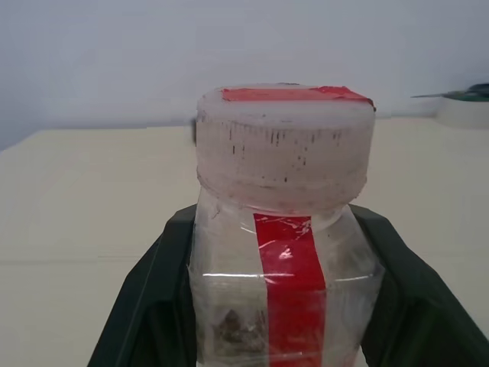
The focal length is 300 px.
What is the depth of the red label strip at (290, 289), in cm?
5.7
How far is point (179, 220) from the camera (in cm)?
7.6
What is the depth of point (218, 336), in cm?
6.5
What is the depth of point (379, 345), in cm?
6.3
